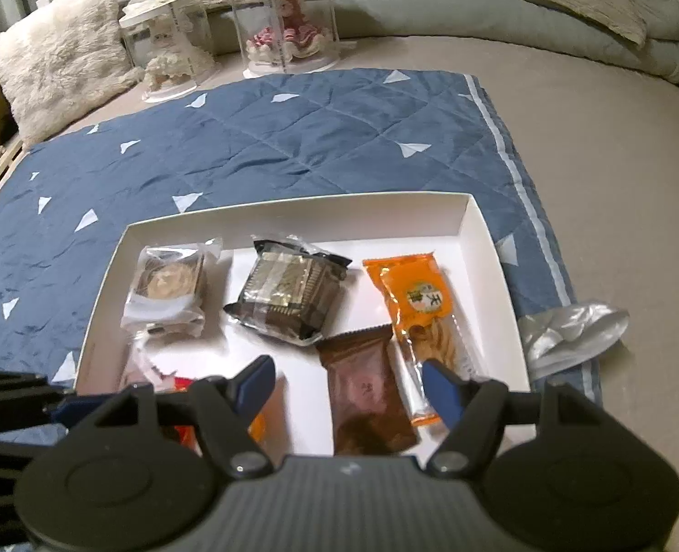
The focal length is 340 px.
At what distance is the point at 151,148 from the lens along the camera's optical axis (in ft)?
1.406

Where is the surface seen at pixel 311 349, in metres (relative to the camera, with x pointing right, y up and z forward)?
(-0.021, -0.054, 0.247)

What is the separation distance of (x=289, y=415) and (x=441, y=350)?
0.114 metres

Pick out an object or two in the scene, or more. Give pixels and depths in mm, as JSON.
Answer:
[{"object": "dark packet", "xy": [291, 295], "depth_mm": 233}, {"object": "crumpled silver bag", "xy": [574, 332], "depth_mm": 208}, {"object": "blue quilt", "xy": [277, 149], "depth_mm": 385}, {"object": "white tray", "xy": [483, 249], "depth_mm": 240}, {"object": "orange packet", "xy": [414, 300], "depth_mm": 230}, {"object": "brown packet", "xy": [366, 387], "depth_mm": 213}]

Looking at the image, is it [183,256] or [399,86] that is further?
[399,86]

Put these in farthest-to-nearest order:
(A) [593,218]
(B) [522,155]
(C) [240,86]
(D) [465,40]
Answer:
(D) [465,40] → (C) [240,86] → (B) [522,155] → (A) [593,218]

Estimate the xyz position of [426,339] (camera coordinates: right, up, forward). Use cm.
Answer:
(5.7, -4.2, 21.5)

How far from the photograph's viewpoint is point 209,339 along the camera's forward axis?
26.0cm

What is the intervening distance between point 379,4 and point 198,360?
0.786 metres

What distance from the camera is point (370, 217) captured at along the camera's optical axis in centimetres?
28.2

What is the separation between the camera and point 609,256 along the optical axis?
27.9 cm

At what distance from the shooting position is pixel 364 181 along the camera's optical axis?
0.346 meters

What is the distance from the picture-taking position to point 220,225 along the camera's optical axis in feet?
0.938

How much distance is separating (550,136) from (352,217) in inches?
13.65

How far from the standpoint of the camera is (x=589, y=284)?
0.870 feet

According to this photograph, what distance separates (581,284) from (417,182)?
0.198 m

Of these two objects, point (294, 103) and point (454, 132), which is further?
point (294, 103)

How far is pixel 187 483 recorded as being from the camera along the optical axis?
0.154ft
